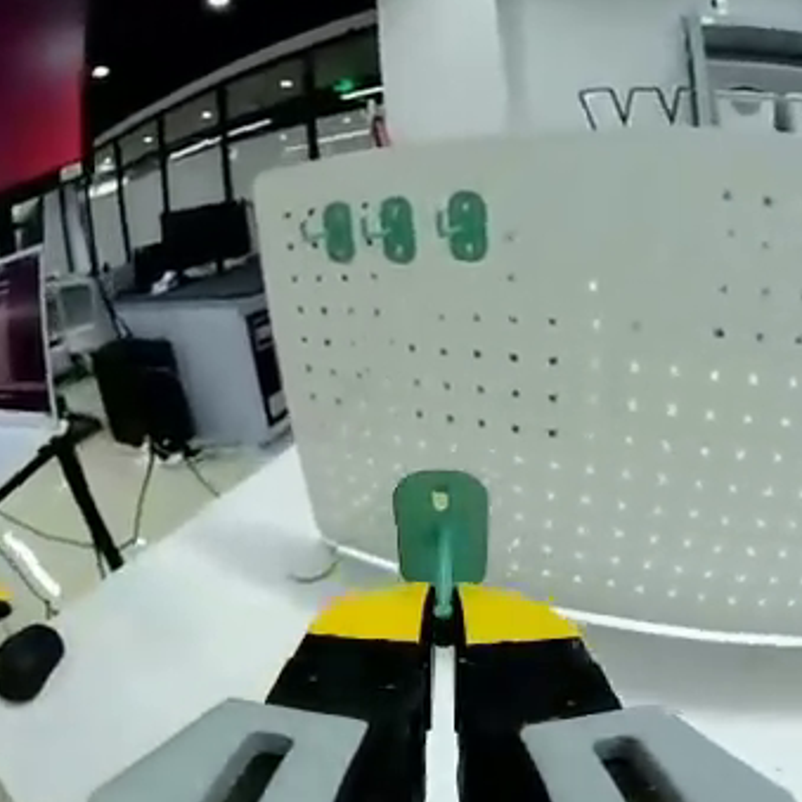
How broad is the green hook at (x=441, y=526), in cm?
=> ~2.5 cm
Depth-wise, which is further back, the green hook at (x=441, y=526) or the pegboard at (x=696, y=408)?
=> The pegboard
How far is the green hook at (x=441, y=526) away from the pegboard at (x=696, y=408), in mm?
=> ~217 mm
